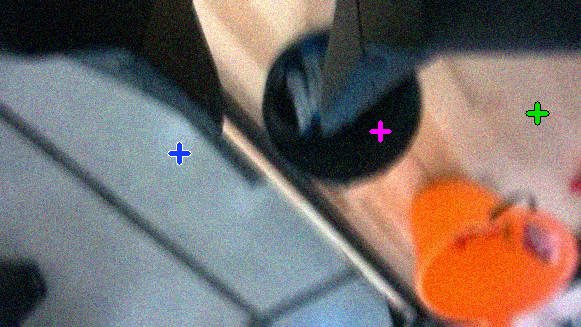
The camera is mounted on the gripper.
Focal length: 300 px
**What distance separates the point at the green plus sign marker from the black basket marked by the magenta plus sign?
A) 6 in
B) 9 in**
B

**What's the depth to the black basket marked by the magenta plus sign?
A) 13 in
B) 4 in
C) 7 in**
A

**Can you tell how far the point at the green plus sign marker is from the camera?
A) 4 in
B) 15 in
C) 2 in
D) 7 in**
B

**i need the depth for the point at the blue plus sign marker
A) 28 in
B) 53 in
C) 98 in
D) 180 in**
B

